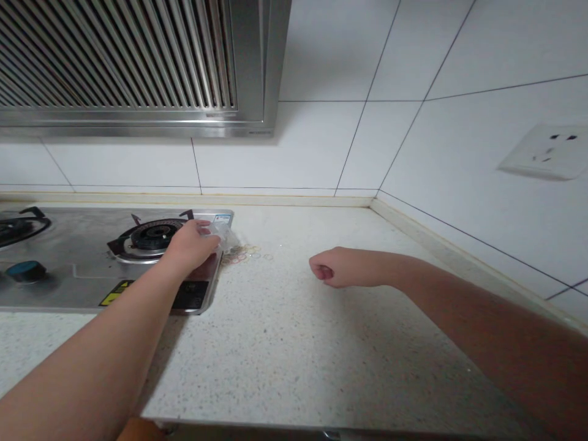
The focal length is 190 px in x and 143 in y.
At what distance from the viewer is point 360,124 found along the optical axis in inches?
21.51

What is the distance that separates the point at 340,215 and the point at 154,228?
533 millimetres

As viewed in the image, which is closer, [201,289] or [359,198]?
[201,289]

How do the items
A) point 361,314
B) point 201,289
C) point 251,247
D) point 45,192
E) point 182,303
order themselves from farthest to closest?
point 45,192, point 251,247, point 361,314, point 201,289, point 182,303

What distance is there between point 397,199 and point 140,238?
2.313ft

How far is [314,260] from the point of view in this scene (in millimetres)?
342

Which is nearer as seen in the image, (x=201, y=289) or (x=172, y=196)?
(x=201, y=289)

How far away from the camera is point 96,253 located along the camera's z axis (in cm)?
32.3

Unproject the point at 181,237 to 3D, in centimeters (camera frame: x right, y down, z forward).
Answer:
(-17.9, 3.7, 27.5)

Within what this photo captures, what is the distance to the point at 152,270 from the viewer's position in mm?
214

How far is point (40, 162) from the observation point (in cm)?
43.9

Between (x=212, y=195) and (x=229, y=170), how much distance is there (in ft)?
0.424

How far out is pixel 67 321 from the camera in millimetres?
212

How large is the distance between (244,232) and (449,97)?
641 millimetres

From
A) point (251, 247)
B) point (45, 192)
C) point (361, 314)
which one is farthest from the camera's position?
point (45, 192)

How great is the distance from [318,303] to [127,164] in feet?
2.320

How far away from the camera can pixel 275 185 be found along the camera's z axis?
2.084 feet

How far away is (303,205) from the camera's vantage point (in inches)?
27.46

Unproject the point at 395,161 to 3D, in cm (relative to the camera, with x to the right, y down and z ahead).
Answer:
(28.3, -22.7, 63.4)

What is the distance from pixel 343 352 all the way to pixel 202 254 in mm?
244

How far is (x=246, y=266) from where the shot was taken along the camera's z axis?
367 millimetres

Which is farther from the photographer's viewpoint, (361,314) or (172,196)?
(172,196)

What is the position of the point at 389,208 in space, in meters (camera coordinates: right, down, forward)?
(0.273, -0.047, 0.650)
